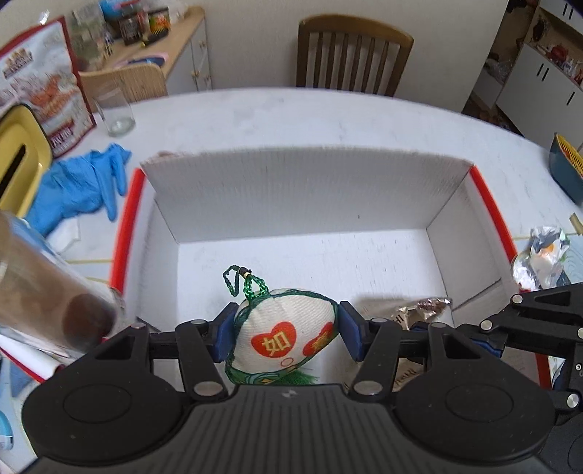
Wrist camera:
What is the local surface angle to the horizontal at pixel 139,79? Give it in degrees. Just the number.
86
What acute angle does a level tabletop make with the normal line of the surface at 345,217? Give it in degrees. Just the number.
5
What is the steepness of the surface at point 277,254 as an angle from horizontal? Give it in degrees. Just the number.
1
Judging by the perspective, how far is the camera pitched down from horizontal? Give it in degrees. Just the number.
59
